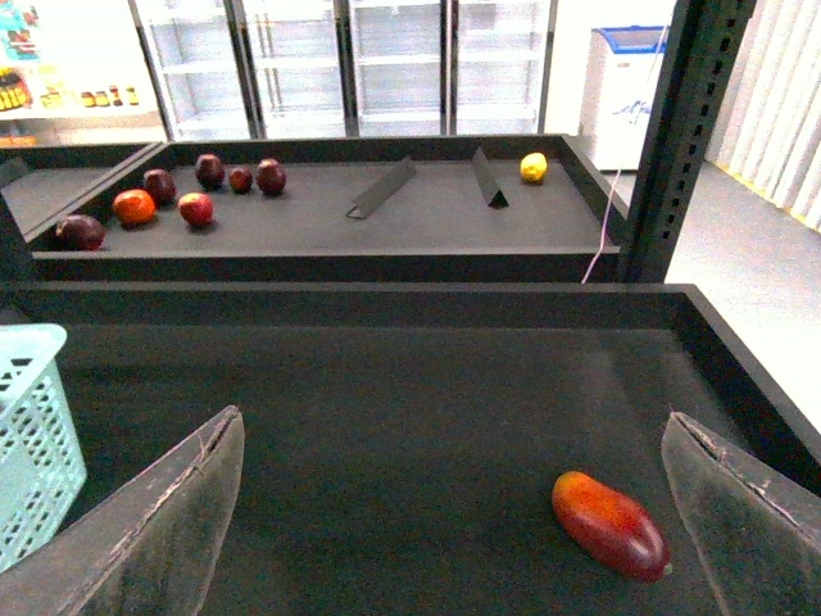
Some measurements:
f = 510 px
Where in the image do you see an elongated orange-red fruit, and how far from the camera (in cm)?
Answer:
611,526, 46.8 cm
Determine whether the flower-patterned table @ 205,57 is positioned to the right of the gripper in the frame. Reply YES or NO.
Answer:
I'd need a view that shows the flower-patterned table, and this one doesn't.
